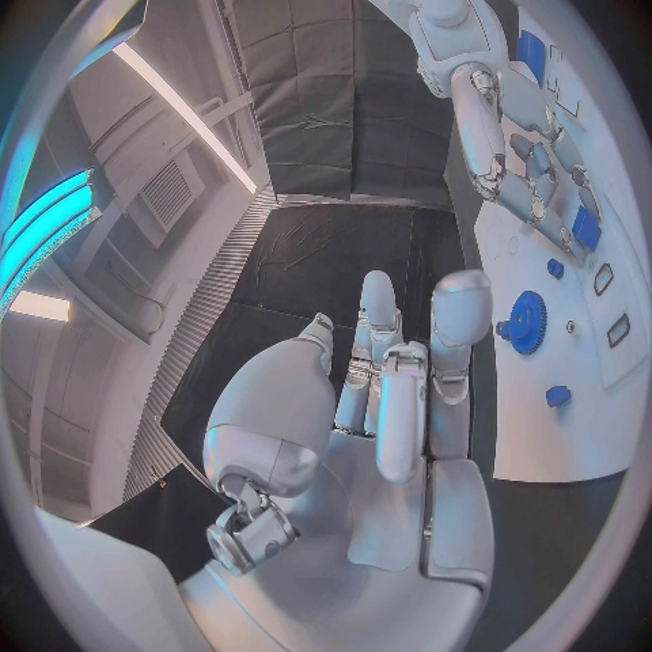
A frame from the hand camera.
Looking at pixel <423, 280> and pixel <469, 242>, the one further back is pixel <423, 280>.
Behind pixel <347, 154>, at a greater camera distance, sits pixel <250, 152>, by 59 inches.
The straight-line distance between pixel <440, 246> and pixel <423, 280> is 10 inches.
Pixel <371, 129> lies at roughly 35 inches from the camera.
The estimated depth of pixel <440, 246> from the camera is 39 inches.
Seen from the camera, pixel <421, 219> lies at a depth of 43 inches.
